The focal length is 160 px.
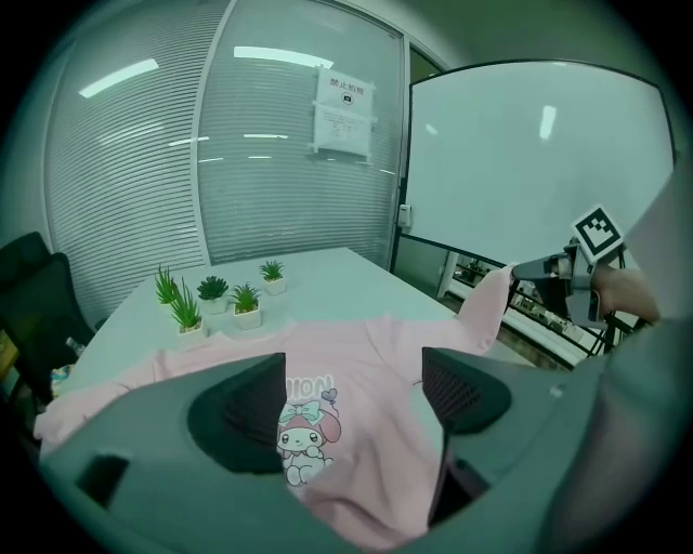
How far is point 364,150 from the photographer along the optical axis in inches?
30.04

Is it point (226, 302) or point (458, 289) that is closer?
point (226, 302)

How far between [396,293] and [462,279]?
1952 mm

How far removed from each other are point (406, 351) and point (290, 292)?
0.328 meters

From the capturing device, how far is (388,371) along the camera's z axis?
0.760 ft

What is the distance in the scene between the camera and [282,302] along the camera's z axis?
394mm

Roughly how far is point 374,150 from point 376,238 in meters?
0.538

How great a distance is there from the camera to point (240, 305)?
29.0 cm

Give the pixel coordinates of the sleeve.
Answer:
(488, 307)

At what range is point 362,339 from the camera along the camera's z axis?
0.291m

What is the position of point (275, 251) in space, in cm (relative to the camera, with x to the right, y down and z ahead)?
(-38.1, -11.2, 77.2)

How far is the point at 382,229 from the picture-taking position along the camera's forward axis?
41.65 inches

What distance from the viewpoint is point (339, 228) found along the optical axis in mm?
901

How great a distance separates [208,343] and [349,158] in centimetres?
94.3

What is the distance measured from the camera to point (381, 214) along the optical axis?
3.306ft

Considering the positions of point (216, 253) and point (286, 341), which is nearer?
point (286, 341)

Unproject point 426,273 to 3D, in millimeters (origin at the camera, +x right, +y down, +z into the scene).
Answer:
(799, -6, 1667)

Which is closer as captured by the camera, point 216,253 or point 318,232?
point 216,253
